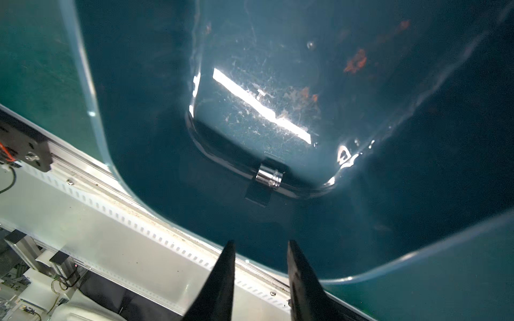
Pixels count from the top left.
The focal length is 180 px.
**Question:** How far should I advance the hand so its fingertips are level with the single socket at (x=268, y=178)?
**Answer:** 2.5 in

